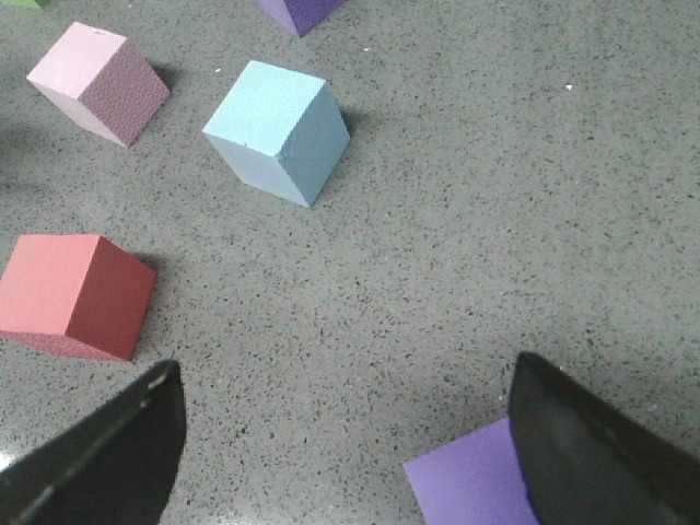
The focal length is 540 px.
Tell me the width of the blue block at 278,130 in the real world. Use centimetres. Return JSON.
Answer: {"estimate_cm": 8.3}
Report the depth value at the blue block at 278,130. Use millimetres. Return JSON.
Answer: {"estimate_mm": 316}
